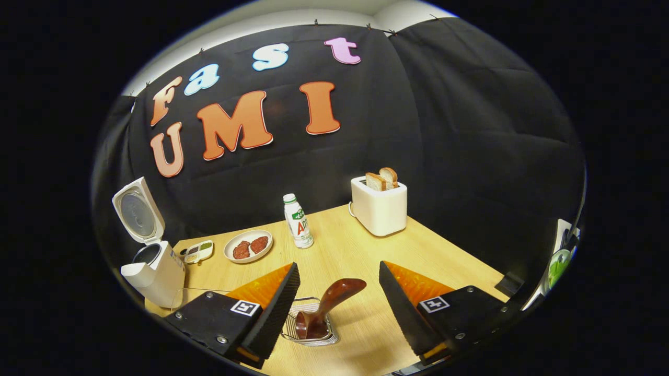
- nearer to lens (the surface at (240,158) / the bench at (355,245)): bench at (355,245)
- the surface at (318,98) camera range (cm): 67
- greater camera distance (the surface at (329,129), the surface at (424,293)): surface at (329,129)
